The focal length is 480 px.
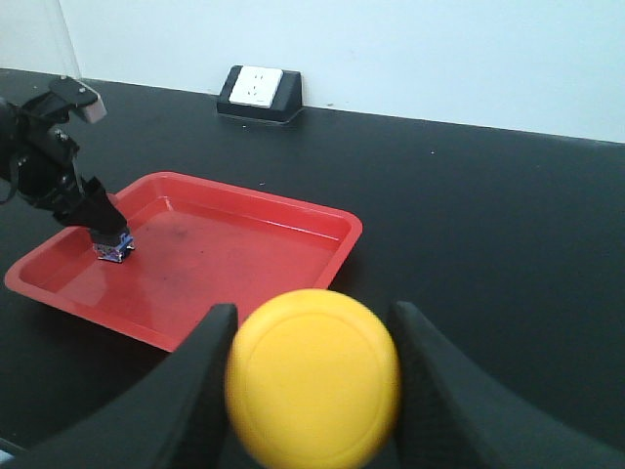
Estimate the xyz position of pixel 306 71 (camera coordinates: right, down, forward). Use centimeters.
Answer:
(-1.0, -28.4, 93.6)

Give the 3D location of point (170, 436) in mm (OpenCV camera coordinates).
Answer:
(-20, 31, 68)

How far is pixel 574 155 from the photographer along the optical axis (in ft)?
2.52

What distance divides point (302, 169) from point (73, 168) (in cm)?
36.0

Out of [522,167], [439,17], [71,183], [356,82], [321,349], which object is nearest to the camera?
[321,349]

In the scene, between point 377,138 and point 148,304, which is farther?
point 377,138

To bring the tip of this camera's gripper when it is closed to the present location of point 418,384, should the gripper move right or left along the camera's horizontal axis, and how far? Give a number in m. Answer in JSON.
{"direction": "right", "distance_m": 0.020}

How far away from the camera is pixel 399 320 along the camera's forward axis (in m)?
0.11

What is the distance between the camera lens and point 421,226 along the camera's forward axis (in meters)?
0.62

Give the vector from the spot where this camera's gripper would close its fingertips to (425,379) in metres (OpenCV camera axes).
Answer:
(0.021, -0.001, -0.032)

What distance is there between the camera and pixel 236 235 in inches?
24.09

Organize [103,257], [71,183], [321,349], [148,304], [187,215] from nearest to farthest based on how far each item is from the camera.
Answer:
[321,349] → [71,183] → [148,304] → [103,257] → [187,215]

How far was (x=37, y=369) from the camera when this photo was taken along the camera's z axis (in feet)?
1.49

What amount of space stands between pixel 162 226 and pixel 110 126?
1.255 ft

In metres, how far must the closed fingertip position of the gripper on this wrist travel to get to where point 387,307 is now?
0.40

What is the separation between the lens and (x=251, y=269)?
1.831ft

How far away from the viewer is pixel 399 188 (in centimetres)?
70.3

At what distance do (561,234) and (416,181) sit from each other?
0.673 feet

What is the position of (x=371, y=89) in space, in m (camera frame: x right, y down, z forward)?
(0.112, -0.242, 0.907)

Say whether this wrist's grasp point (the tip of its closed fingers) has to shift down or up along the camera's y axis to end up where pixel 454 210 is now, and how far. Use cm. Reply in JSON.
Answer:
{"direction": "up", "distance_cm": 4.1}

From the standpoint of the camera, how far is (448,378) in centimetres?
8.4

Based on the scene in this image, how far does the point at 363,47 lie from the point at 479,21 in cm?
19.8

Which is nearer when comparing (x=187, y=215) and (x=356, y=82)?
(x=187, y=215)

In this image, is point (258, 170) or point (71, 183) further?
point (258, 170)

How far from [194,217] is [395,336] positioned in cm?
56.8

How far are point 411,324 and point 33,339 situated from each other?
0.49 metres

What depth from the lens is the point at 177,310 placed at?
0.51 meters
